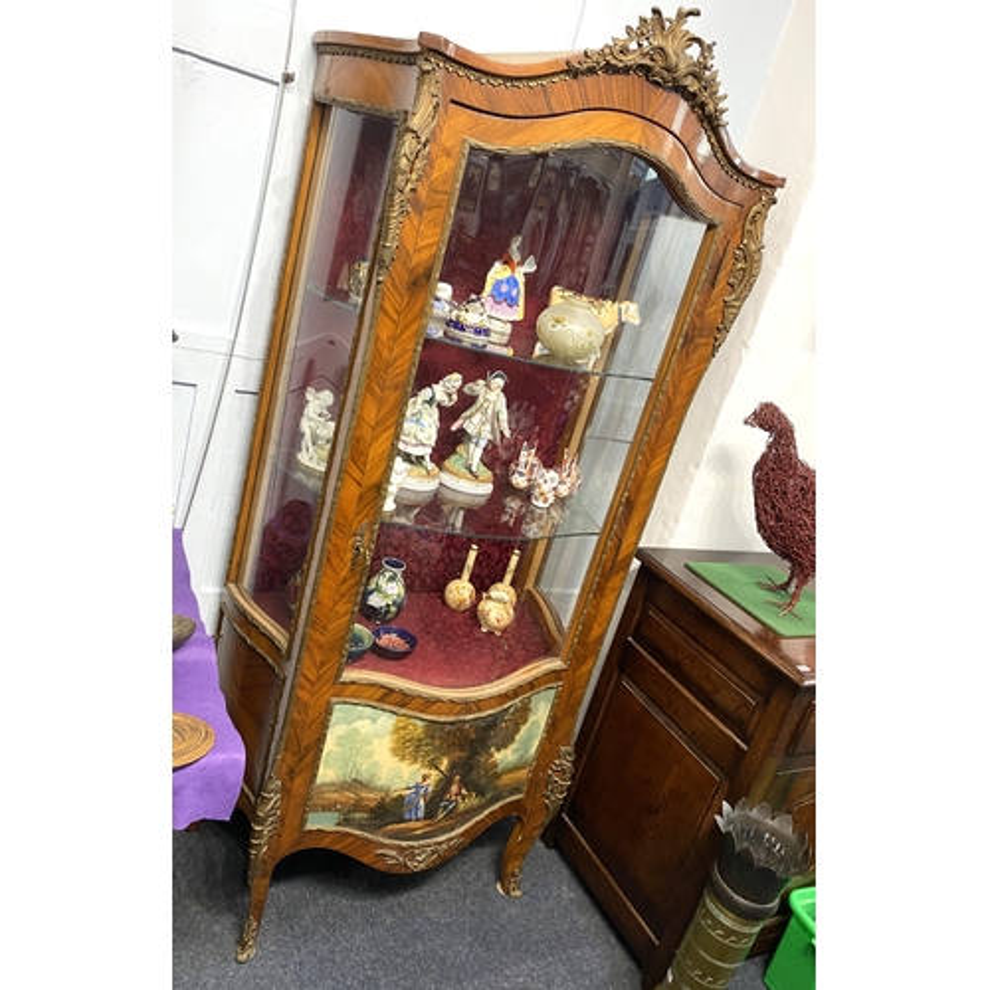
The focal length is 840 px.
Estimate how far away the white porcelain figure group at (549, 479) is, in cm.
195.6
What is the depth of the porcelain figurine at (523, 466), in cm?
195.0
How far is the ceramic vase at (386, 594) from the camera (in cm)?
189.9
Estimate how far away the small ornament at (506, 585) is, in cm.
210.2
